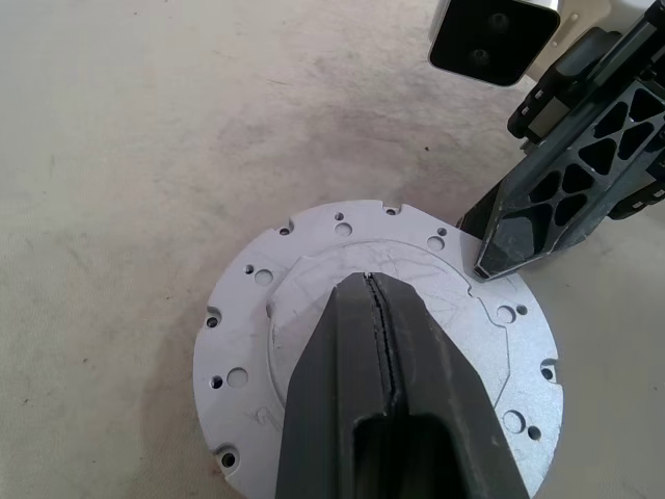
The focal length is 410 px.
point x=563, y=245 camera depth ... 11 centimetres
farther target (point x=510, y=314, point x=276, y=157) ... point x=276, y=157
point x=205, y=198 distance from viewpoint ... 16 centimetres
